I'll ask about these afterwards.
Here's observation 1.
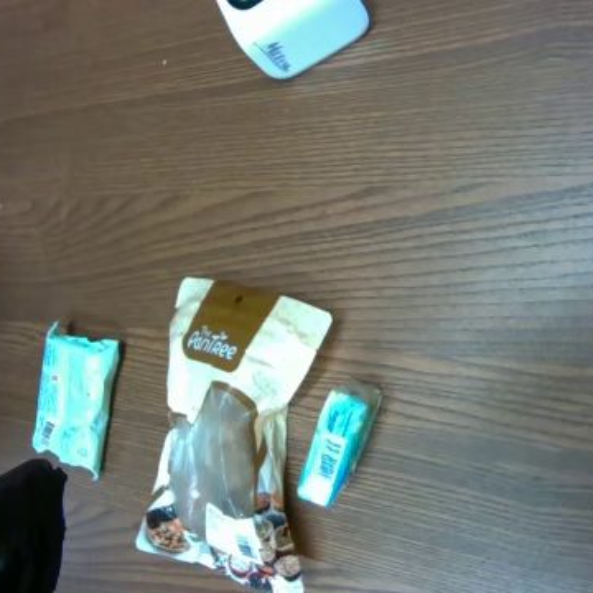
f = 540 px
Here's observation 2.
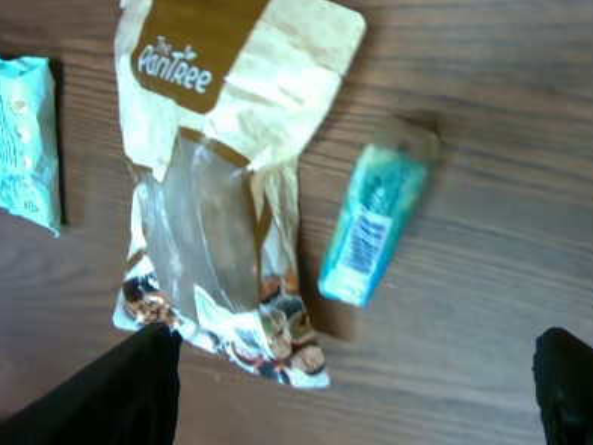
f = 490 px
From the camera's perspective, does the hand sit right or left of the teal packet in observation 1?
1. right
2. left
1

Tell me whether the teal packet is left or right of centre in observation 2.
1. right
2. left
1

